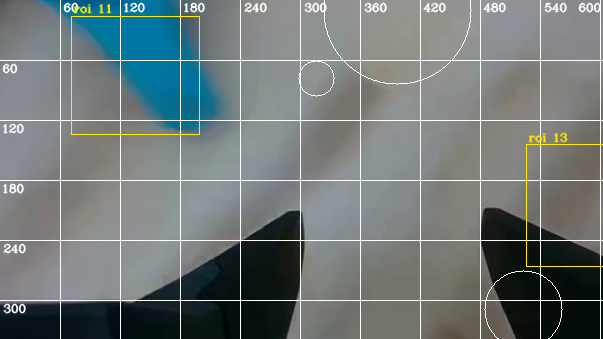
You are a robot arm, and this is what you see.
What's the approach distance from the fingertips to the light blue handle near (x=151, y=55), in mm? 98mm
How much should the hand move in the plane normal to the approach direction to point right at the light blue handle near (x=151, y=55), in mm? Left: 112mm, up: 40mm
